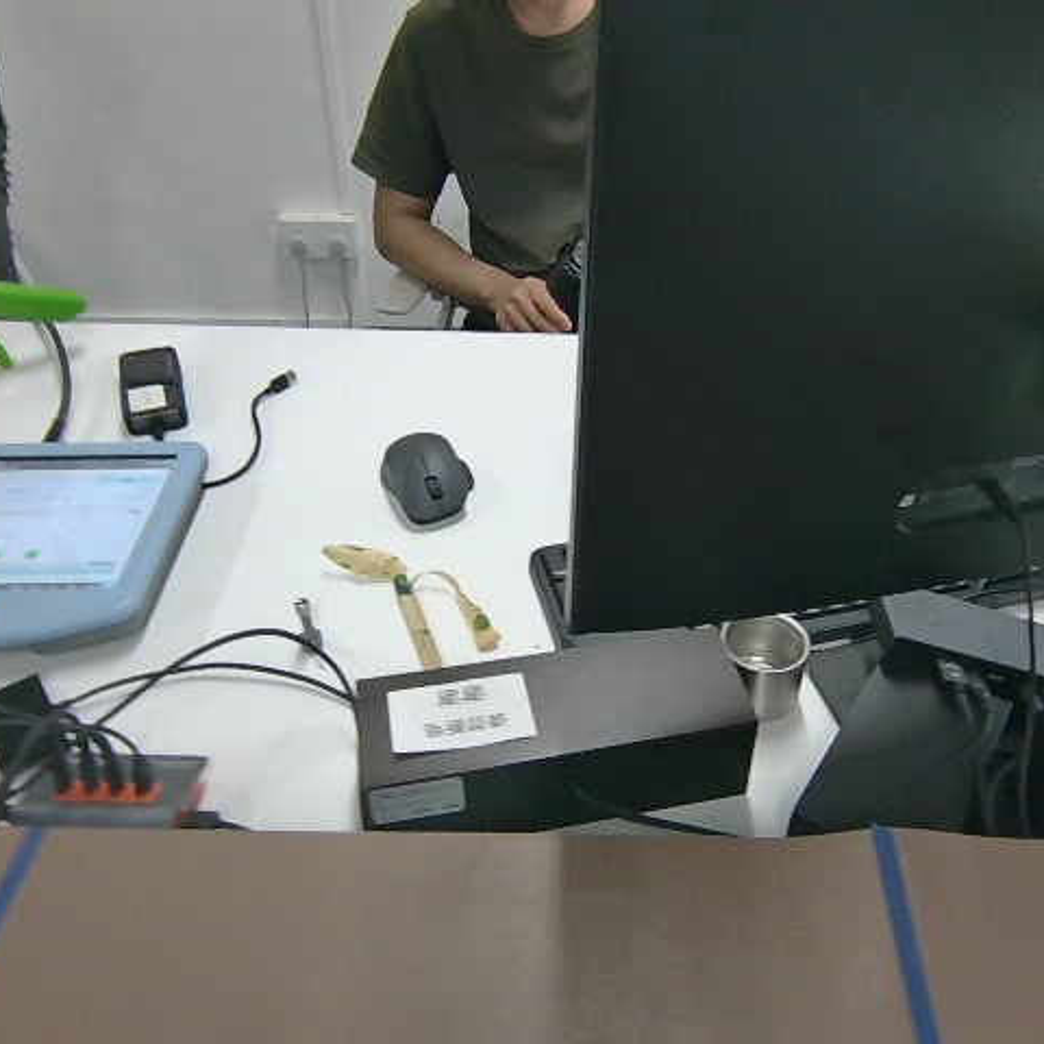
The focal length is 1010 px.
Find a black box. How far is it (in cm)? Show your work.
Location: (644, 718)
Opposite edges: (360, 769), (750, 707)
Size in the image = √((750 - 360)² + (769 - 707)²) = 395 px
Physical size ≈ 22.4 cm
Distance = focal length · physical size / size in the image = 1010 · 22.4 / 395 = 57.3 cm
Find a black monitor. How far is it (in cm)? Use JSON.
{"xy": [890, 227], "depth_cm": 41.0}
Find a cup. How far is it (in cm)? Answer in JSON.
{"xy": [768, 647], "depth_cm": 67.7}
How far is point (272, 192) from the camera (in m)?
2.218
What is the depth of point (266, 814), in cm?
60.2
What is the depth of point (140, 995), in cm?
41.1
